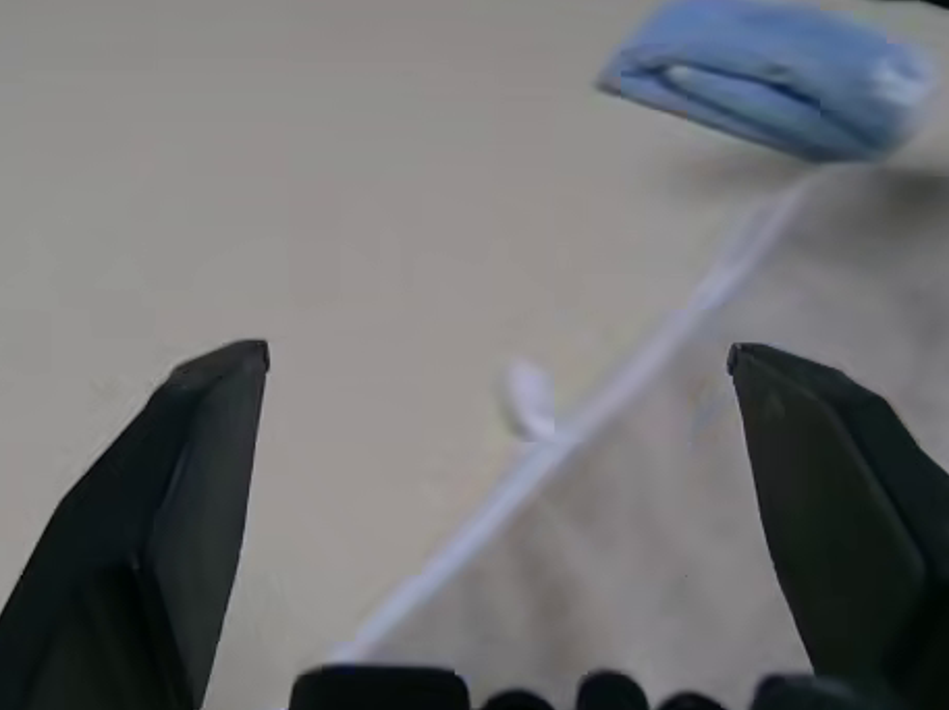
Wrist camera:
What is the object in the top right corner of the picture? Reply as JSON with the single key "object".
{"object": "folded blue cloth"}

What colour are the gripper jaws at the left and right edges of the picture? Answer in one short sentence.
The gripper jaws are black.

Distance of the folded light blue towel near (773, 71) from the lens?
50.1cm

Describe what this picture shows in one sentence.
Two black gripper jaws frame a pale beige surface with a greyish, white-edged material lying across the lower right and a folded blue cloth at the top right.

